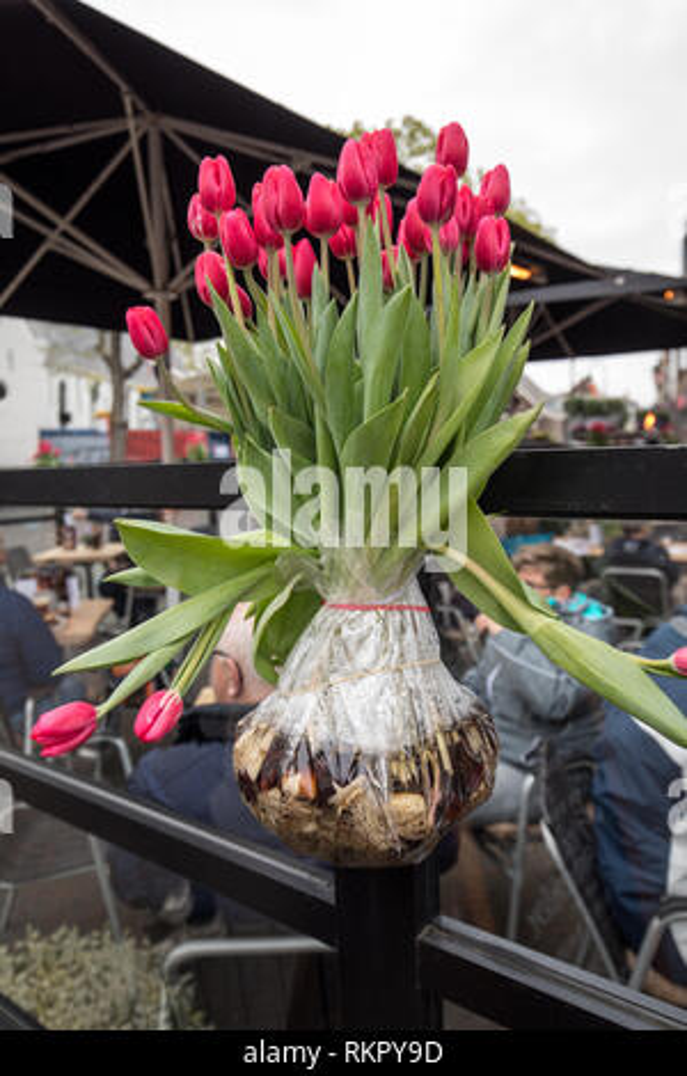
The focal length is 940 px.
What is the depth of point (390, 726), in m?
1.22
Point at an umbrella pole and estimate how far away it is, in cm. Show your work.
Location: (161, 266)
Edge pixels: (154, 127), (168, 461)
Span in the image = sqrt((168 - 154)^2 + (461 - 127)^2) = 334 px
Actual span ≈ 149.3 cm
Depth = focal length * actual span / span in the image = 940 * 149.3 / 334 = 420.2 cm
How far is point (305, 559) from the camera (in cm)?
127.6
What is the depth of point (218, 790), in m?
2.43
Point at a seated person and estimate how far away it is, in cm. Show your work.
Location: (204, 786)
Edge pixels: (172, 923), (246, 607)
Span in the image = sqrt((246 - 172)^2 + (923 - 607)^2) = 325 px
Actual span ≈ 85.4 cm
Depth = focal length * actual span / span in the image = 940 * 85.4 / 325 = 247.0 cm
